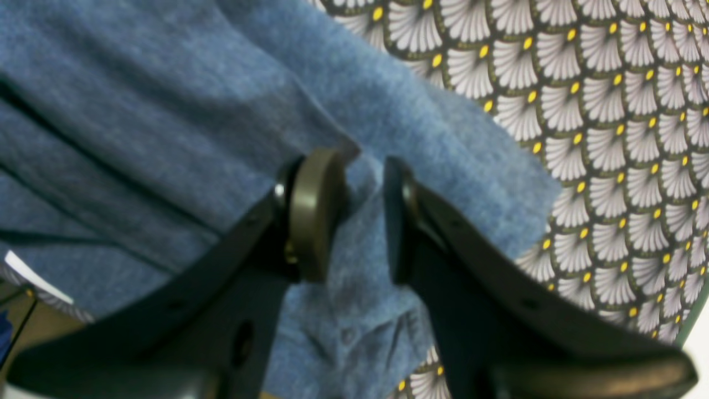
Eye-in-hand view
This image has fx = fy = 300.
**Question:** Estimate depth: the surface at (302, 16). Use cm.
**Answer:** ~12.4 centimeters

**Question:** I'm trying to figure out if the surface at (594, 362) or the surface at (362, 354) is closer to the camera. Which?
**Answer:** the surface at (594, 362)

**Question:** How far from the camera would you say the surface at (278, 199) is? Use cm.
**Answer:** ~8.6 centimeters

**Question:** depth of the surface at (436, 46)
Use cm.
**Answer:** ~15.3 centimeters

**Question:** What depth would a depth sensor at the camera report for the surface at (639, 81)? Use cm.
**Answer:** ~17.8 centimeters

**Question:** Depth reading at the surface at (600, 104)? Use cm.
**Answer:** ~17.5 centimeters

